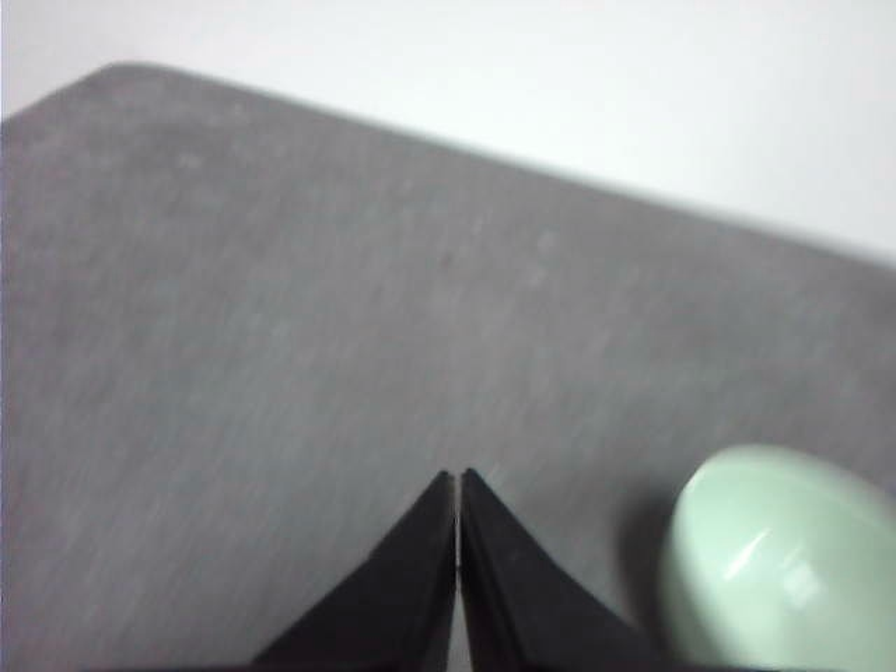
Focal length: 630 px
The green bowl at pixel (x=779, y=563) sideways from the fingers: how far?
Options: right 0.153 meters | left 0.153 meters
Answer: right 0.153 meters
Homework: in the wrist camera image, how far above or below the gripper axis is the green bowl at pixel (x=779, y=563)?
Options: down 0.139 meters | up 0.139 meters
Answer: down 0.139 meters
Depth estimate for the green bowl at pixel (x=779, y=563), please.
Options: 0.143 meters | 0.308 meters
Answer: 0.308 meters
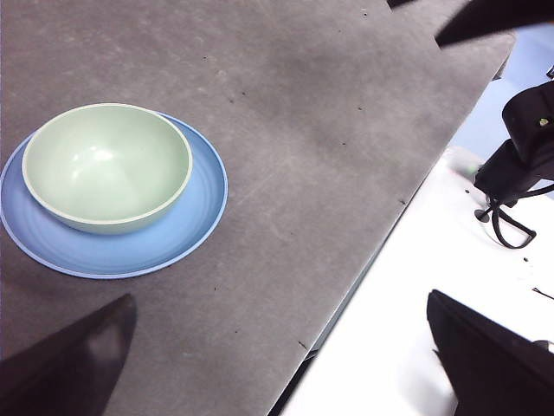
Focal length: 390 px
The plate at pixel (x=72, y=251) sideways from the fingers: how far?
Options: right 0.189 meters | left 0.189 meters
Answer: left 0.189 meters
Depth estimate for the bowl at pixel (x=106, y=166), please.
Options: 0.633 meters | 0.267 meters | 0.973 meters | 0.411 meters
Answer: 0.411 meters
